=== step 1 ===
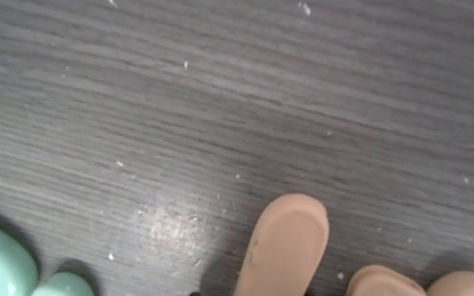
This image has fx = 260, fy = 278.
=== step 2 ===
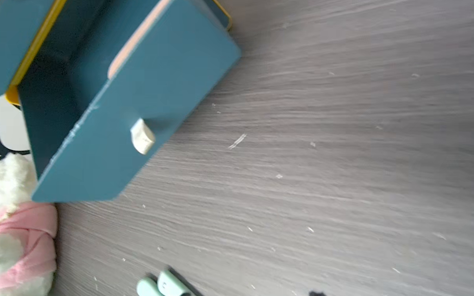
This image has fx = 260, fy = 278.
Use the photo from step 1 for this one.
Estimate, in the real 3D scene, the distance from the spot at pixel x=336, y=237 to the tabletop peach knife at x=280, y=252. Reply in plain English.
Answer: The real-world distance between the spot at pixel x=336, y=237 and the tabletop peach knife at x=280, y=252 is approximately 24 millimetres.
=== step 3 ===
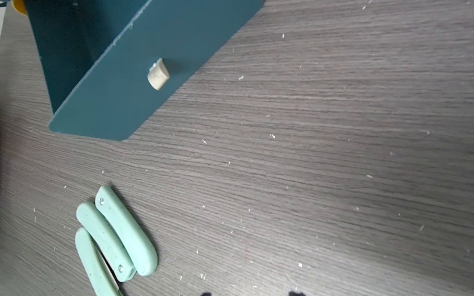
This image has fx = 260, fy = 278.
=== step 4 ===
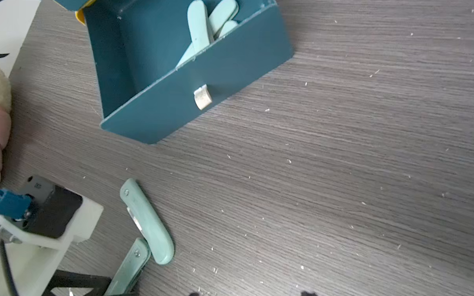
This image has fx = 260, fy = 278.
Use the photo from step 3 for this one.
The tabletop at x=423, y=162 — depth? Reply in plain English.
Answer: The tabletop at x=423, y=162 sits 138 millimetres from the camera.
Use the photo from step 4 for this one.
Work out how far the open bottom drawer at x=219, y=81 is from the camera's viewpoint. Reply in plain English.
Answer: From the look of it, the open bottom drawer at x=219, y=81 is 254 millimetres from the camera.
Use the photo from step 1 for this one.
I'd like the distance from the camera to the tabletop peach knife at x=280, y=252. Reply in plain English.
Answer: From the look of it, the tabletop peach knife at x=280, y=252 is 75 millimetres from the camera.
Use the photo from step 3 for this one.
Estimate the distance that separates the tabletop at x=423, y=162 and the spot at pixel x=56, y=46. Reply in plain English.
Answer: The distance separating the tabletop at x=423, y=162 and the spot at pixel x=56, y=46 is roughly 319 millimetres.
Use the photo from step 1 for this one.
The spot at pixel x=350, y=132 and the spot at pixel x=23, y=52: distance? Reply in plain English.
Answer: Measured point to point, the spot at pixel x=350, y=132 and the spot at pixel x=23, y=52 are 109 millimetres apart.
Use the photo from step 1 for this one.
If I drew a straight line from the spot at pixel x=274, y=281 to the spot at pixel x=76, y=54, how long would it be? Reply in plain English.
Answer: The Euclidean distance from the spot at pixel x=274, y=281 to the spot at pixel x=76, y=54 measures 91 millimetres.
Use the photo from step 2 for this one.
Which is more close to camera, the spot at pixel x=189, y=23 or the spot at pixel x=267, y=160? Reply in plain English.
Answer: For the spot at pixel x=189, y=23 versus the spot at pixel x=267, y=160, closer to the camera is the spot at pixel x=189, y=23.
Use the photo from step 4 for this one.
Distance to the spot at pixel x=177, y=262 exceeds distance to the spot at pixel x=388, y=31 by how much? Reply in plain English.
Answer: Along the optical axis, the spot at pixel x=177, y=262 is offset behind the spot at pixel x=388, y=31 by 38 millimetres.
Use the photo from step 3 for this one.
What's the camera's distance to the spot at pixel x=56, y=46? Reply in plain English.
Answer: The range from the camera to the spot at pixel x=56, y=46 is 268 millimetres.
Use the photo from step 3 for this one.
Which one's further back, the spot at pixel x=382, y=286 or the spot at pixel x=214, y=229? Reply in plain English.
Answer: Of the spot at pixel x=382, y=286 and the spot at pixel x=214, y=229, the one farther from the camera is the spot at pixel x=214, y=229.
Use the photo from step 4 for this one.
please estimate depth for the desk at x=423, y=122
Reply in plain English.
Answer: The depth at the desk at x=423, y=122 is 194 millimetres.
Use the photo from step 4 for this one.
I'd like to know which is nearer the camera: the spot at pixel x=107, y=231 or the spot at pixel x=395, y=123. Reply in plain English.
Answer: Comparing the spot at pixel x=107, y=231 with the spot at pixel x=395, y=123, the nearer to the camera is the spot at pixel x=395, y=123.
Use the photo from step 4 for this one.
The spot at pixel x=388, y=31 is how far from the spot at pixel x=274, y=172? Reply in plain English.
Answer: The actual distance between the spot at pixel x=274, y=172 and the spot at pixel x=388, y=31 is close to 153 millimetres.
